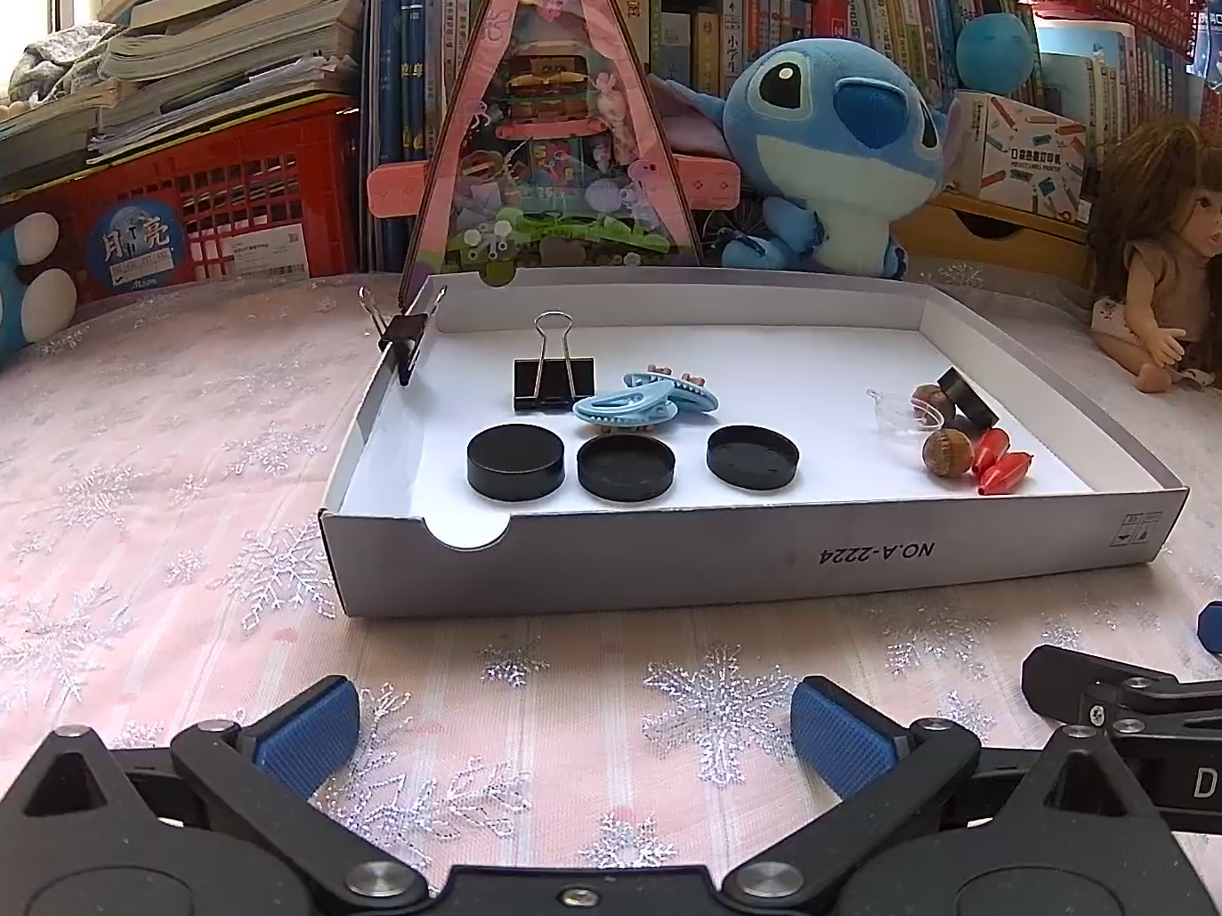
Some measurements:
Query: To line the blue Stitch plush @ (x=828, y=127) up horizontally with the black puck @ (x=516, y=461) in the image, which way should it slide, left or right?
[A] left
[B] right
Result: A
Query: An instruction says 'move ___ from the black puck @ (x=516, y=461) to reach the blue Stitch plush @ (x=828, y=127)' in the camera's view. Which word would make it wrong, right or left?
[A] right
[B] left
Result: B
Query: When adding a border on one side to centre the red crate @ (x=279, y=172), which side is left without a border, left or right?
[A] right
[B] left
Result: A
